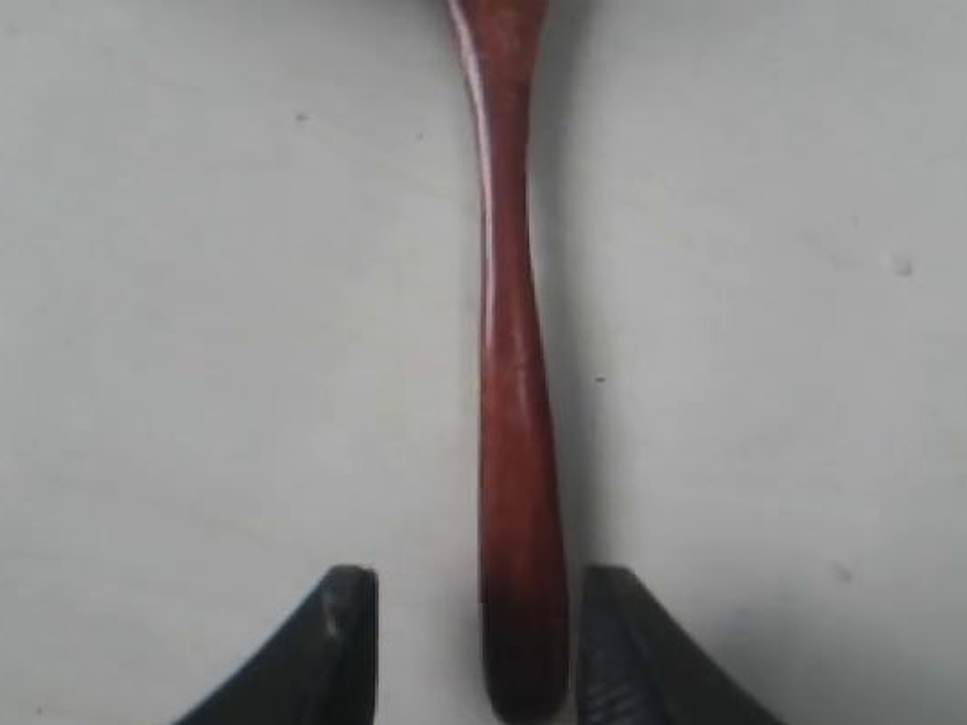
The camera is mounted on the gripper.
Distance of the wooden spoon @ x=497, y=31 from the gripper fingertips in centimeters? Format: JSON
=> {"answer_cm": 9.0}
